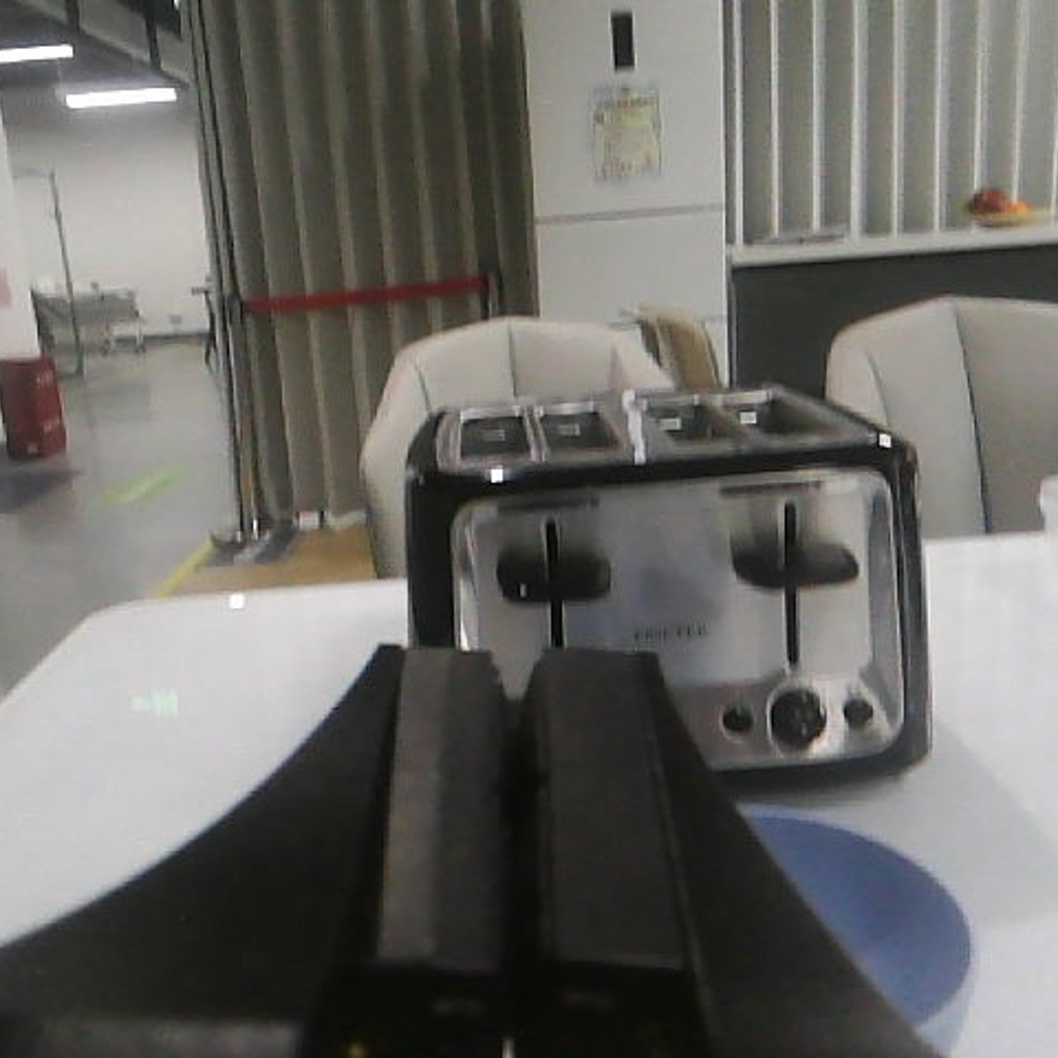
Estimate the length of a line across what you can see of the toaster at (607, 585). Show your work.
Actual span ~ 24.6 cm
Opposite edges: (410, 592), (919, 576)
Span in the image = sqrt((919 - 410)**2 + (592 - 576)**2) = 509 px
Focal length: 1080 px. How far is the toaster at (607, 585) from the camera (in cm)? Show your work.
Distance from the camera = focal length * actual span / span in the image = 1080 * 24.6 / 509 = 52.2 cm
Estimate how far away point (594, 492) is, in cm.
51.0
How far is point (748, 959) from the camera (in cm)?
7.1
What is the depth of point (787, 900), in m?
0.078
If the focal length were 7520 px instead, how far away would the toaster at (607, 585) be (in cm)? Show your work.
Distance from the camera = focal length * actual span / span in the image = 7520 * 24.6 / 509 = 363.4 cm
